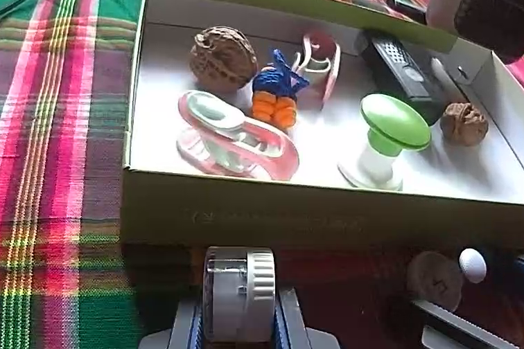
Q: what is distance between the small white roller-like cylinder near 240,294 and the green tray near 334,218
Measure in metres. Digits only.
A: 0.045
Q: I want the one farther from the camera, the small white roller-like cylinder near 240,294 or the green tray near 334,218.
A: green tray
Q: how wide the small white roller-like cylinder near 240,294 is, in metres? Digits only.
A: 0.019
